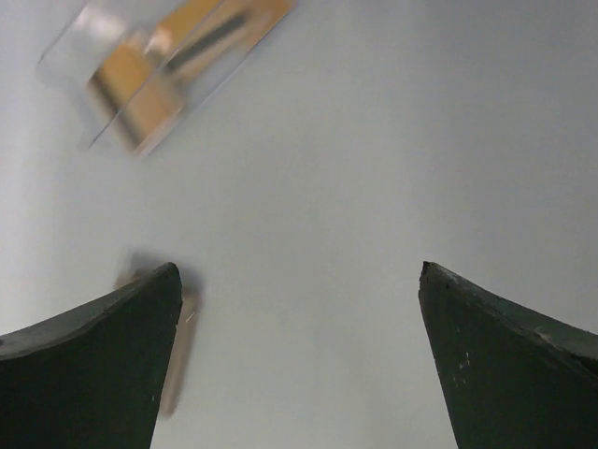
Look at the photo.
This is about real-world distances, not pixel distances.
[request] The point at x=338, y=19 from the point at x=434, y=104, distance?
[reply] Approx. 3.8 inches.
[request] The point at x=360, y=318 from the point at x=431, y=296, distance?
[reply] Approx. 6.1 inches.
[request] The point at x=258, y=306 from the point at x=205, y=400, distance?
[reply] Approx. 3.8 inches.
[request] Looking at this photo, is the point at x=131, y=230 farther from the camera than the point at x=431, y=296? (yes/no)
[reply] Yes.
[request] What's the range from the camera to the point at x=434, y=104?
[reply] Approx. 10.6 inches.
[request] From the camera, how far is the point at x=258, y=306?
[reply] Approx. 12.4 inches.
